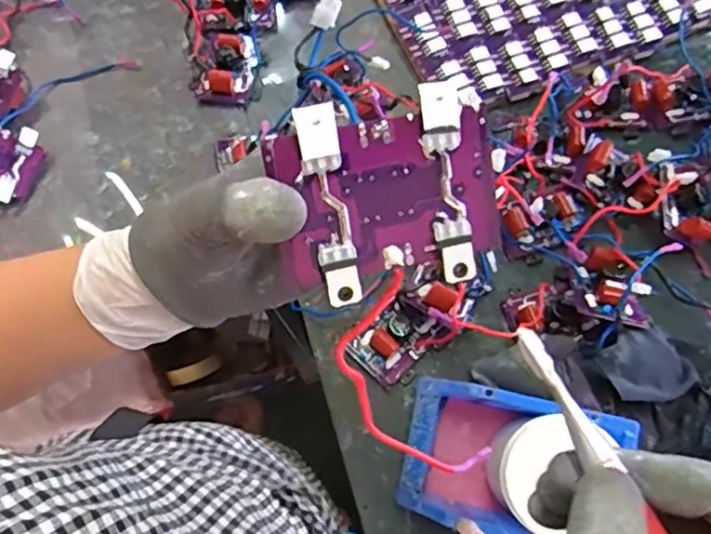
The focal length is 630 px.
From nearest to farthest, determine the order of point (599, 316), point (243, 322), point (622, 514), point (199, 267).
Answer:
point (622, 514), point (199, 267), point (599, 316), point (243, 322)

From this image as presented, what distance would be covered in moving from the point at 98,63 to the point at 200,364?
1.576ft

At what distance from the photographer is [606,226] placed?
2.203 ft

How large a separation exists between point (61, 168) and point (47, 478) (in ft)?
1.831

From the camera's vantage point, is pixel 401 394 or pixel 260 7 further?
pixel 260 7

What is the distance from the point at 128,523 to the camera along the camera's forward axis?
0.258 metres

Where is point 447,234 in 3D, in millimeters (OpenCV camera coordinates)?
(40, -14, 276)

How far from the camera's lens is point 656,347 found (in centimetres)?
58.5

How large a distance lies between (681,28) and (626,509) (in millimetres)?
717

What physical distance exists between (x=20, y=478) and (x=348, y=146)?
0.602 feet

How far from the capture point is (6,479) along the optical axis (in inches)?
9.14

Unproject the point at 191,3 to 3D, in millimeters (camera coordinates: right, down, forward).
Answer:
(-193, -310, 735)

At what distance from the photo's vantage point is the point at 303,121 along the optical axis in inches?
9.77

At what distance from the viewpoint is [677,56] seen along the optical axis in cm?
76.3

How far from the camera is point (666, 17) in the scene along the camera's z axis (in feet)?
2.483

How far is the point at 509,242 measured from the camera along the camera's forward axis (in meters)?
0.665

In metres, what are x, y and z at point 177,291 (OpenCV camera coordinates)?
(-0.088, 0.012, 0.308)

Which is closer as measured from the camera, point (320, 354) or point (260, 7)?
point (320, 354)

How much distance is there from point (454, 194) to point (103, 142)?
57.5cm

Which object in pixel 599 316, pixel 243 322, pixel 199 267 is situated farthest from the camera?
pixel 243 322

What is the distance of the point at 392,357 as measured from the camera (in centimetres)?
62.2

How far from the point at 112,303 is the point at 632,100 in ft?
2.029

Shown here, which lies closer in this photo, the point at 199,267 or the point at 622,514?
the point at 622,514
